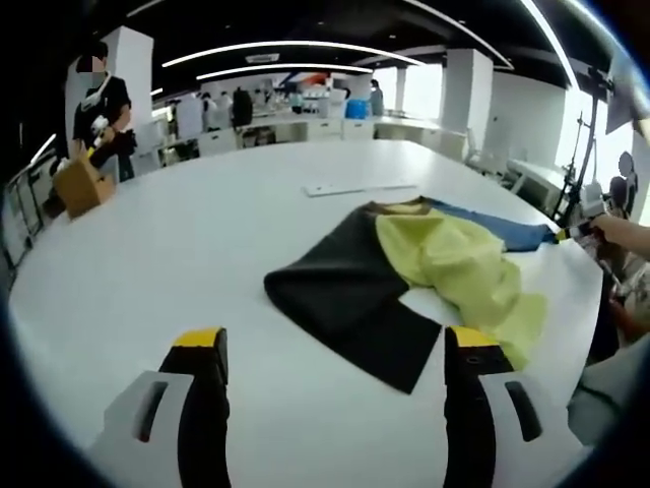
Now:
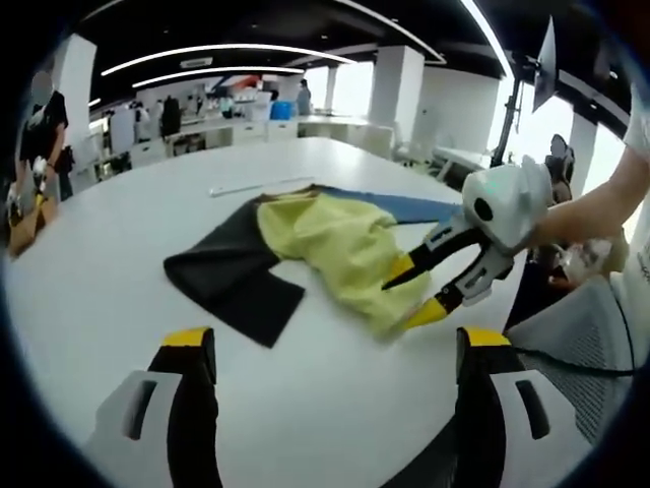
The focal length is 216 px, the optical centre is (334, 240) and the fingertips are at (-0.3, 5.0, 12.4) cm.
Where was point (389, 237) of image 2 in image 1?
[515, 270]
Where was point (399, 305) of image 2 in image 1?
[532, 350]
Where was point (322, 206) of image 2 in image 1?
[449, 228]
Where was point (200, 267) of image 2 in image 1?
[318, 291]
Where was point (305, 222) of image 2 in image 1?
[437, 245]
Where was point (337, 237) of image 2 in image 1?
[481, 270]
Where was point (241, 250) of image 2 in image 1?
[362, 271]
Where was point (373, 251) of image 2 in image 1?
[506, 286]
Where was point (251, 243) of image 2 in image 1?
[372, 263]
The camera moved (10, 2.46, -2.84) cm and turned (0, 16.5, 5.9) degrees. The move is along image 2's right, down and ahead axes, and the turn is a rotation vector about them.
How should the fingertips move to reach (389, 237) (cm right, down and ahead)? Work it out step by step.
Match in image 1: (515, 270)
Lens distortion: too large to triangulate
Estimated depth ~ 28.9 cm
Right of the camera ~ 7.6 cm
Down from the camera ~ -0.4 cm
Offset = (right, down, depth) - fingertips = (7.6, -0.4, 28.9) - (-0.3, 5.0, 12.4) = (7.9, -5.4, 16.5) cm
If I closed now, would that point be between the fingertips? no
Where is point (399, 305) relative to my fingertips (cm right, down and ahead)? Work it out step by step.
Match in image 1: (532, 350)
Lens distortion: too large to triangulate
Estimated depth ~ 23.4 cm
Right of the camera ~ 7.6 cm
Down from the camera ~ 7.5 cm
Offset = (right, down, depth) - fingertips = (7.6, 7.5, 23.4) - (-0.3, 5.0, 12.4) = (7.9, 2.5, 11.0) cm
If I closed now, would that point be between the fingertips? no
